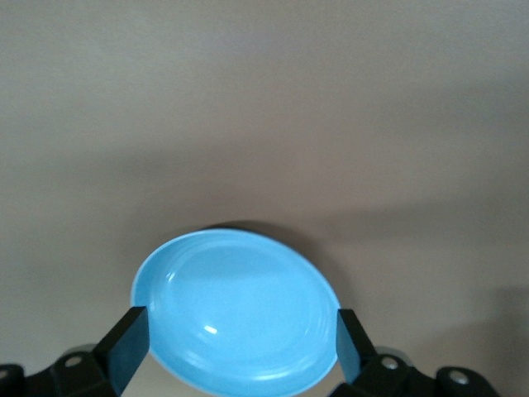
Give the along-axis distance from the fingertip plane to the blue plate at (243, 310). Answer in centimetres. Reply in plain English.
14.0cm.
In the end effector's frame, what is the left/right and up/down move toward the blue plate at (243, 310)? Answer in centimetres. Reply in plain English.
You'd move 1.0cm left and 6.4cm down.
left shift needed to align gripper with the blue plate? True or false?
true
